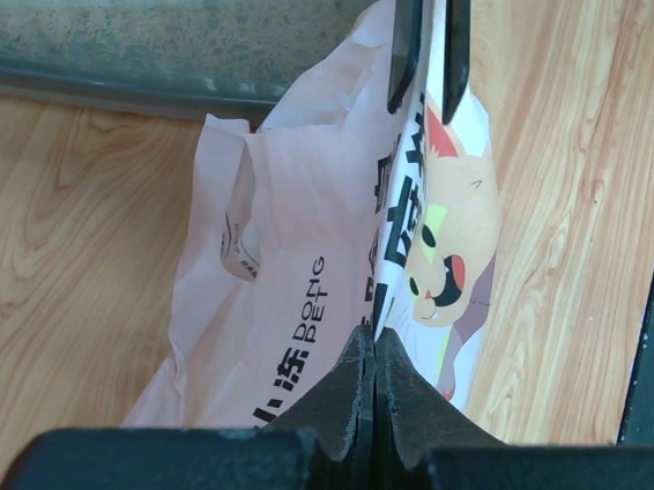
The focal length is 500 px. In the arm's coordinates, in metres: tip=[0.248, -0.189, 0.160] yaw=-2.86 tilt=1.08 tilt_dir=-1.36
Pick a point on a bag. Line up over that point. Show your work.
Bag: at (311, 191)
Going straight down, the gripper lands at: (338, 355)
Error right in the image ≈ -0.021 m
Error up in the image ≈ 0.054 m
Image right, in the arm's axes = (cos(yaw), sin(yaw)) = (cos(-2.86), sin(-2.86)) = (-0.961, -0.278)
Image up, in the arm's axes = (-sin(yaw), cos(yaw)) = (0.278, -0.961)
Move = error right × image right + error up × image up = -0.021 × (-0.961, -0.278) + 0.054 × (0.278, -0.961) = (0.035, -0.046) m
Target = tip + move = (0.248, -0.189) + (0.035, -0.046) = (0.283, -0.235) m
Distance to move = √(0.035² + (-0.046)²) = 0.058 m
Lined up before the move (within 0.02 m)? 0.058 ≥ 0.02, so no
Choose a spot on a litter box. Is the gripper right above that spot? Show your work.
Litter box: at (181, 58)
Going straight down, the gripper lands at: (338, 355)
Error right in the image ≈ -0.082 m
Error up in the image ≈ 0.130 m
Image right, in the arm's axes = (cos(yaw), sin(yaw)) = (cos(-2.86), sin(-2.86)) = (-0.961, -0.278)
Image up, in the arm's axes = (-sin(yaw), cos(yaw)) = (0.278, -0.961)
Move = error right × image right + error up × image up = -0.082 × (-0.961, -0.278) + 0.130 × (0.278, -0.961) = (0.115, -0.102) m
Target = tip + move = (0.248, -0.189) + (0.115, -0.102) = (0.363, -0.291) m
Distance to move = √(0.115² + (-0.102)²) = 0.154 m
Lined up (within 0.02 m)? 0.154 ≥ 0.02, so no
